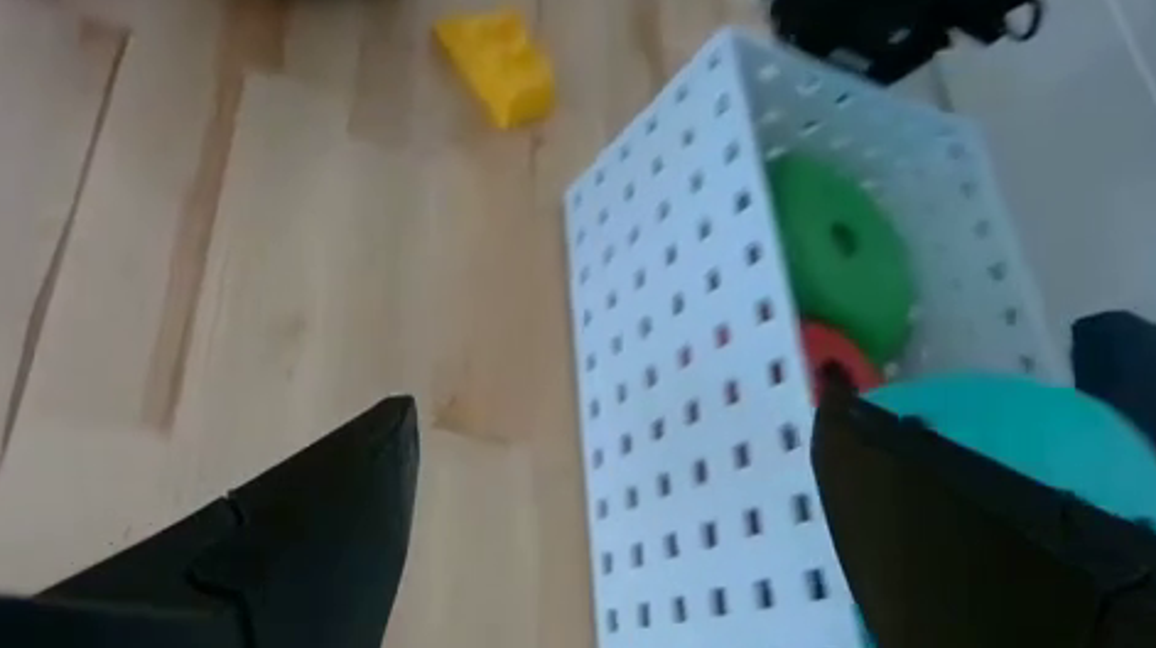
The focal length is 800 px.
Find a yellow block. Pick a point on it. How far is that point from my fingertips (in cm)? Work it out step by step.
Where the fingertips would meet: at (625, 426), depth ≈ 11.0 cm
Yellow block: at (504, 67), depth ≈ 37.2 cm
Ahead = object depth - fingertip depth = 37.2 - 11.0 = 26.2 cm
Right of the fingertips ≈ -3.2 cm
Down from the fingertips ≈ -12.2 cm
Straight-line distance = sqrt(ahead^2 + right^2 + down^2) = sqrt(26.2^2 + (-3.2)^2 + (-12.2)^2) = 29.1 cm
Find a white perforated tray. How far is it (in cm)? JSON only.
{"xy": [722, 597], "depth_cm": 24.4}
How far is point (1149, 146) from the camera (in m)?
3.233
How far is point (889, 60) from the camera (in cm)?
70.8
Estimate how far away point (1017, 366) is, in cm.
31.0
